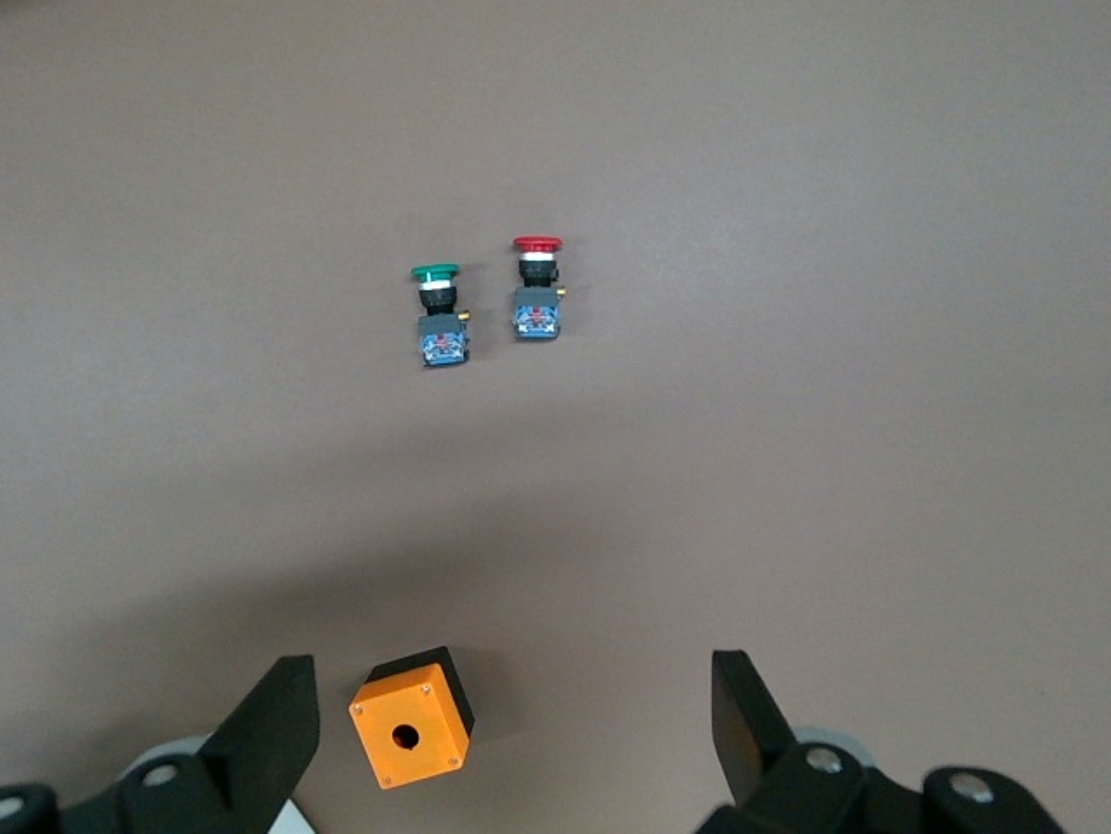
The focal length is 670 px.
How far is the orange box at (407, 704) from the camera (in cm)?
54.2
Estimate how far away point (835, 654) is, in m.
0.57
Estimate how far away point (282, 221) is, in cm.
54.5
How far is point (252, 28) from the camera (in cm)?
52.5
